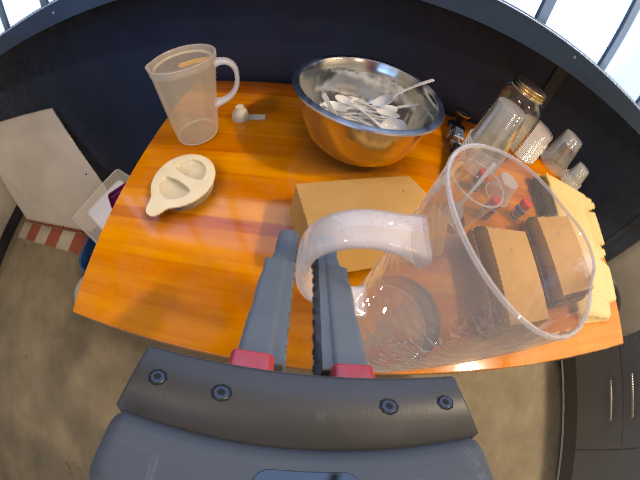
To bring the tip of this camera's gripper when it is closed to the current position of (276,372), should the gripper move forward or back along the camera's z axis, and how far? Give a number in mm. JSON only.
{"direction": "back", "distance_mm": 110}

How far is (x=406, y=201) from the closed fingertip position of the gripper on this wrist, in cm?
22.1

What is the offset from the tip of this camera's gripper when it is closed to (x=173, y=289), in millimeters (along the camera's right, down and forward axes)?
(-184, 62, 156)

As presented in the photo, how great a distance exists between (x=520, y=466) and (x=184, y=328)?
1.58 metres

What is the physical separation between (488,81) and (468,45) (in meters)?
0.11

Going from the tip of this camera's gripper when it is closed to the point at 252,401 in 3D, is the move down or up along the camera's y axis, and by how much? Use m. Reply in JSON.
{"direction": "down", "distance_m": 0.031}

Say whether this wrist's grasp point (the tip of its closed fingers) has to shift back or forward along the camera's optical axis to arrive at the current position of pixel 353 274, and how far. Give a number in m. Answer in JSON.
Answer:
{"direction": "forward", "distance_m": 0.195}

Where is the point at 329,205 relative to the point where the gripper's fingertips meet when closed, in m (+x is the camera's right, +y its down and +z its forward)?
(0.020, -0.044, 0.163)

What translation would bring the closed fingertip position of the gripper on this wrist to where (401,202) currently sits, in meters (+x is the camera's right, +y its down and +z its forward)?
(0.114, -0.051, 0.175)

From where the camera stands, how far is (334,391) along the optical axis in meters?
0.06

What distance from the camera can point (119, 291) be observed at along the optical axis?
12.18 inches

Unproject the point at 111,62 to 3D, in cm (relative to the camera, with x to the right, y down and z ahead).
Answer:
(-56.3, -47.9, 48.3)

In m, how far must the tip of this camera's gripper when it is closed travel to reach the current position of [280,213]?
0.24

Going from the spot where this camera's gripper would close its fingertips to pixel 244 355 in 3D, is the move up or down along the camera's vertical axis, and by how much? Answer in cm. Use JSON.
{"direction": "down", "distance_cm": 2.9}

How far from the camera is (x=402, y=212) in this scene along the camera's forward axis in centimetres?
32.8

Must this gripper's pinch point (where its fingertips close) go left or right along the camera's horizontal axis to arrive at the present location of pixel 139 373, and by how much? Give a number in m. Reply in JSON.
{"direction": "left", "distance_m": 0.032}

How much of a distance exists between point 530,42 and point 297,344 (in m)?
0.61

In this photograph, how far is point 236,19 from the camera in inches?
17.11

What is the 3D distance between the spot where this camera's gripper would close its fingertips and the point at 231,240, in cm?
23.0

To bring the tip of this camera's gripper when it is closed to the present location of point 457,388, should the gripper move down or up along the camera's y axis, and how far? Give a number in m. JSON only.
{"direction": "down", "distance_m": 0.036}
